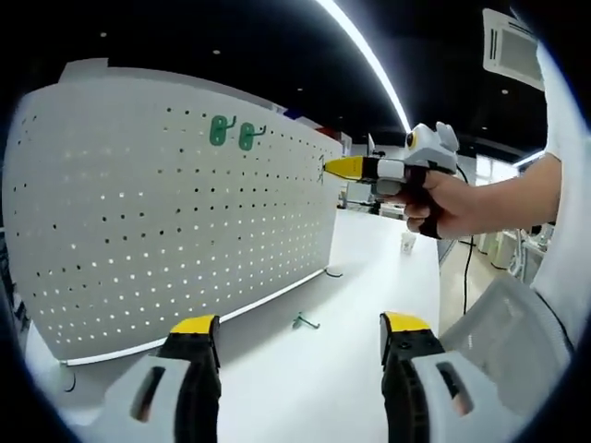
How far is the white desk at pixel x=369, y=277 from me, looking through this camera?
Options: 0.38 m | 0.26 m | 0.54 m
Answer: 0.54 m
How far is the surface at x=221, y=297 from me, looking through this camera?
Options: 0.16 m | 0.30 m
Answer: 0.30 m
How far is the loose hook at pixel x=304, y=321 from me, looking through this camera?
Options: 0.21 m | 0.33 m | 0.13 m
Answer: 0.33 m
How far is the surface at x=280, y=210 from me, looking through this camera?
Options: 0.24 m | 0.58 m | 0.37 m | 0.15 m
Answer: 0.37 m
